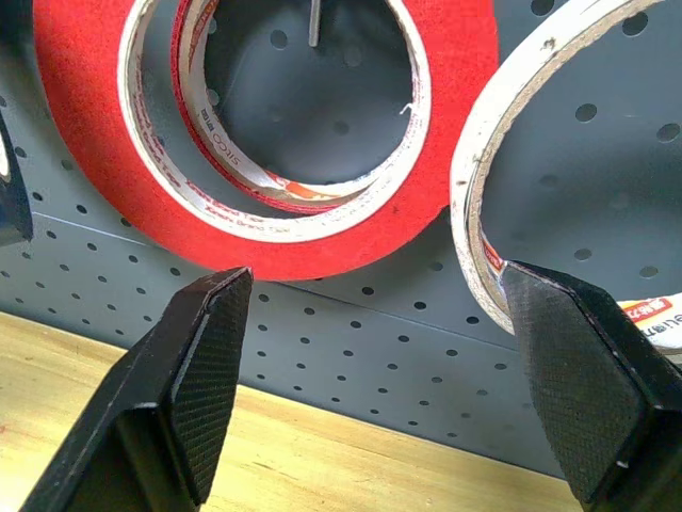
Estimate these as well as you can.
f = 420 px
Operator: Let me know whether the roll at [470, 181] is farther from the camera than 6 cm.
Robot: Yes
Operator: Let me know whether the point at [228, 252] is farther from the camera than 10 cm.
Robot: Yes
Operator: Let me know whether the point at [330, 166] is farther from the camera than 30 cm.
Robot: No
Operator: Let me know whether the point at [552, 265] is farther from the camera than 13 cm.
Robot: Yes
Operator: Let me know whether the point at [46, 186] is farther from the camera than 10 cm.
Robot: Yes
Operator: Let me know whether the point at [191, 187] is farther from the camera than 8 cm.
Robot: Yes
